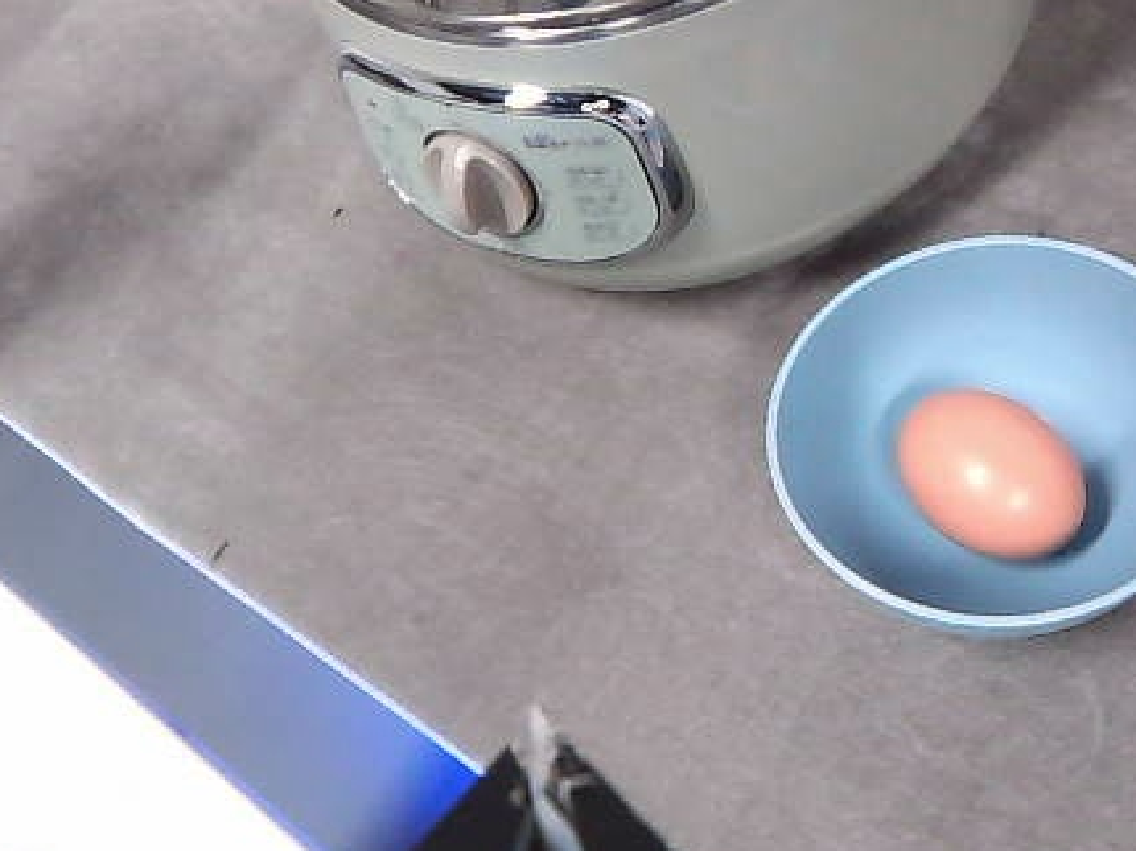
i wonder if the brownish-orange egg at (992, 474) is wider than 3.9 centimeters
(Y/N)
Y

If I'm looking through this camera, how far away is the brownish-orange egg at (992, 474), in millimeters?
Its depth is about 341 millimeters.

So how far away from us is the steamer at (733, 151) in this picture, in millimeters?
Estimated at 352 millimeters.

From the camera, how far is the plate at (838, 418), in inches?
14.5 inches from the camera.

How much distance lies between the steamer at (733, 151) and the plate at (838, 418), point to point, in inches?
roughly 3.4 inches

